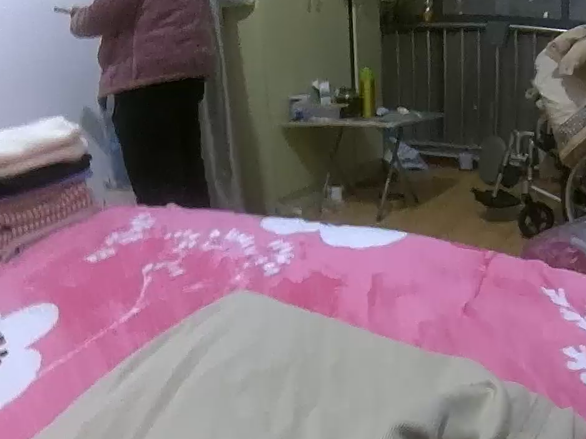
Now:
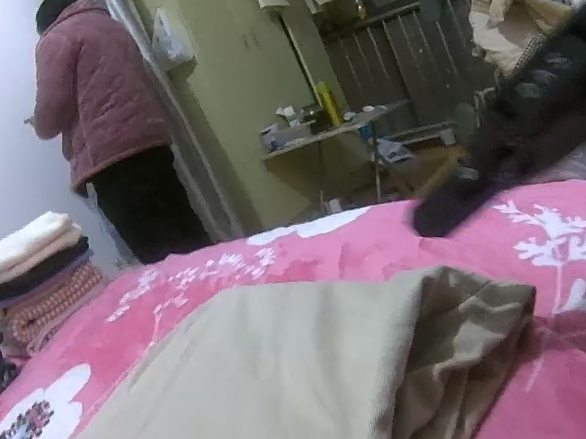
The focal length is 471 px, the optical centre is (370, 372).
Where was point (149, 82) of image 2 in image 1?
[207, 12]
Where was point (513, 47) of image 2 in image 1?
[569, 103]
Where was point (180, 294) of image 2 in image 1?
[176, 260]
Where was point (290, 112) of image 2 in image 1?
[325, 87]
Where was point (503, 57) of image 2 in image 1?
[556, 109]
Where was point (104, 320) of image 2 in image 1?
[84, 256]
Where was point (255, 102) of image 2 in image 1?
[295, 67]
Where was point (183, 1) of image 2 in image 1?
out of view
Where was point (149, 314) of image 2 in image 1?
[137, 271]
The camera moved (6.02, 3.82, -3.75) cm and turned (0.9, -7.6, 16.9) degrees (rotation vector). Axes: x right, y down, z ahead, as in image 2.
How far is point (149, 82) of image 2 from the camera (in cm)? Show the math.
In image 1: (207, 12)
Lens distortion: too large to triangulate
Depth ≈ 118.4 cm
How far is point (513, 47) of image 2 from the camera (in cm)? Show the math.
In image 1: (569, 103)
Lens distortion: too large to triangulate
Depth ≈ 121.8 cm
